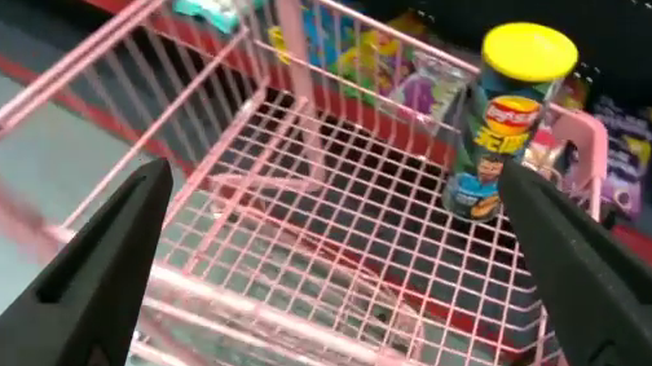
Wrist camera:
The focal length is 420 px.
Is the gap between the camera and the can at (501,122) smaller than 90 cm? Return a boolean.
True
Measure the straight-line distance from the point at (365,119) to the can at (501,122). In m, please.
About 0.366 m, straight-line.
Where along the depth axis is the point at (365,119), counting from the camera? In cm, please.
I'd estimate 72.5 cm.
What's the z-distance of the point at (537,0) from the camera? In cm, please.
Estimated at 74.8 cm.
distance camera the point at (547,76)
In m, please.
That's 0.331 m.
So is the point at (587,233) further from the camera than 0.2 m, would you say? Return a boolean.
False
